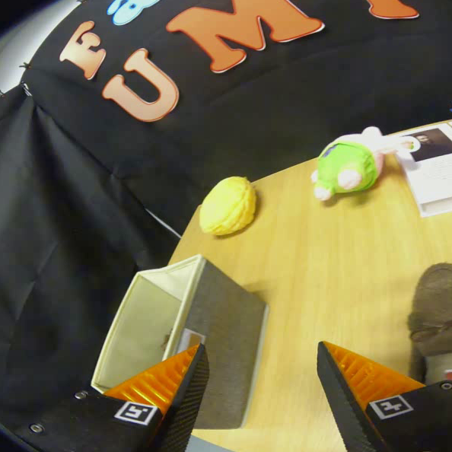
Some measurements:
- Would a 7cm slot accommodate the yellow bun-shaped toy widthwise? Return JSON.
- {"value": false}
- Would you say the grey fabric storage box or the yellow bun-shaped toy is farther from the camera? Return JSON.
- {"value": "yellow bun-shaped toy"}
